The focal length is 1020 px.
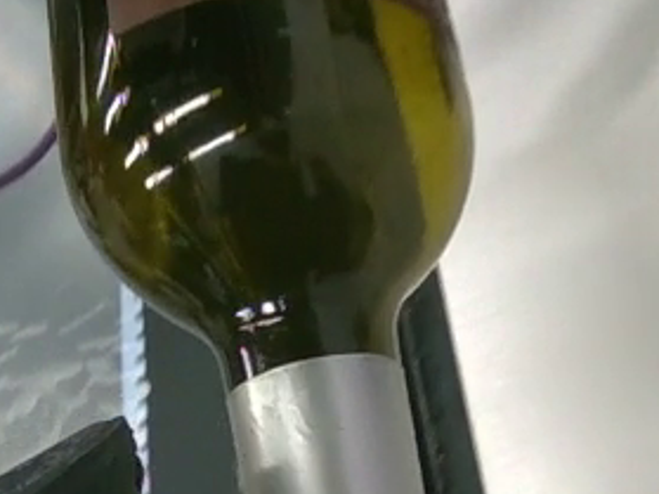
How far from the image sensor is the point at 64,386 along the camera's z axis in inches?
18.41

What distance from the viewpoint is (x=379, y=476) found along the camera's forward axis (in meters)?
0.142

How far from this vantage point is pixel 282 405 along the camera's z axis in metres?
0.147

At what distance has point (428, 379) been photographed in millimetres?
371

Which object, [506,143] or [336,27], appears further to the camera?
[506,143]

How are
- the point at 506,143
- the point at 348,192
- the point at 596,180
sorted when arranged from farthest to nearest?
the point at 506,143, the point at 596,180, the point at 348,192

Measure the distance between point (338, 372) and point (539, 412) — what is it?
0.682 feet

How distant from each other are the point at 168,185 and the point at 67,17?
41 mm

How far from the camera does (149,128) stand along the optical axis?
0.518 ft

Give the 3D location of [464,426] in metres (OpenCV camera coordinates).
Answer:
(0.048, 0.063, 0.353)

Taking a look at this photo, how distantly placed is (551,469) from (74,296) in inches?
10.22

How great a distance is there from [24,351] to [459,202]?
36.6 centimetres

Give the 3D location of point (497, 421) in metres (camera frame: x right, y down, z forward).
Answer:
(0.059, 0.061, 0.347)

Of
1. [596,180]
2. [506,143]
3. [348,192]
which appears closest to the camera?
[348,192]

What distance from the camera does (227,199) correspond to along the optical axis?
15.4 cm

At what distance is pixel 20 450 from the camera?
1.518 ft

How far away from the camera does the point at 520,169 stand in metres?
0.397

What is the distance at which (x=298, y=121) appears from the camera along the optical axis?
6.11 inches

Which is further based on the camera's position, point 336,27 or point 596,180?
point 596,180

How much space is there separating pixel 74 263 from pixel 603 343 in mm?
275

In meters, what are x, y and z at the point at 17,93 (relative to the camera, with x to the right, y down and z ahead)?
(-0.177, -0.087, 0.616)

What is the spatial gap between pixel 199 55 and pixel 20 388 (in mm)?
360
